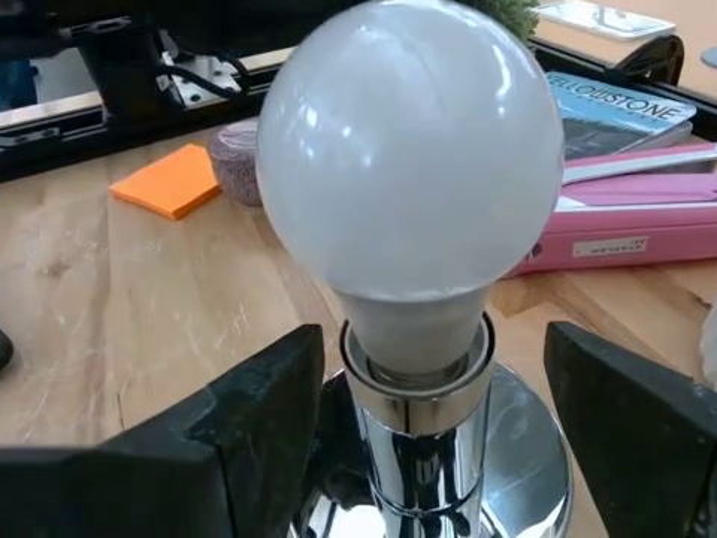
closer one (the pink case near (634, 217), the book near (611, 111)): the pink case
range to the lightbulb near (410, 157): 5.7 centimetres
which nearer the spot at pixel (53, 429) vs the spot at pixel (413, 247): the spot at pixel (413, 247)
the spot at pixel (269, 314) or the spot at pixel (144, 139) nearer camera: the spot at pixel (269, 314)
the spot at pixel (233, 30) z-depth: 13.9 centimetres
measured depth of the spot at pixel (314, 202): 6.2 centimetres
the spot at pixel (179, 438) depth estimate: 6.2 centimetres
